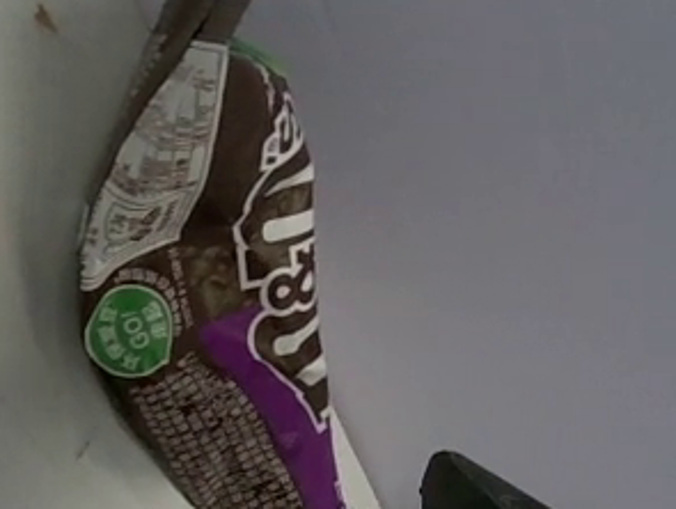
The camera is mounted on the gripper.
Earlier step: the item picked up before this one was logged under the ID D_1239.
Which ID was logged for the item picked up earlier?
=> It was D_1239.
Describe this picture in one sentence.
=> A dark brown snack bag with a purple section, white lettering and a green badge lies against a plain pale surface, with a dark gripper tip at the bottom edge.
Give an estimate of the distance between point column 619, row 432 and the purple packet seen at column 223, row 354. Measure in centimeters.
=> 11.6 cm
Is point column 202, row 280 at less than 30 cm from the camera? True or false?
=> true
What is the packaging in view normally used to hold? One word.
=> Food
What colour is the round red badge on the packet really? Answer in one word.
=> Green
